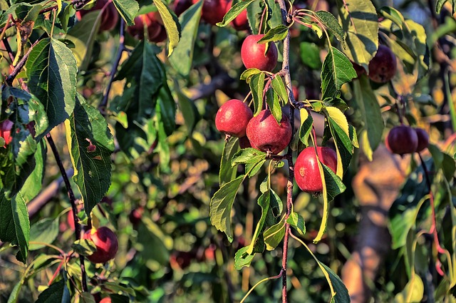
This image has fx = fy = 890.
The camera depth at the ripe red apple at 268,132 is 28 inches.
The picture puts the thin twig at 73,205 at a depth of 33 inches.
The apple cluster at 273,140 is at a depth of 28 inches.
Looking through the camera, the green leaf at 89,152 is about 30 inches away.
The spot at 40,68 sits 29 inches from the camera.
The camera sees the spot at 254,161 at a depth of 29 inches.
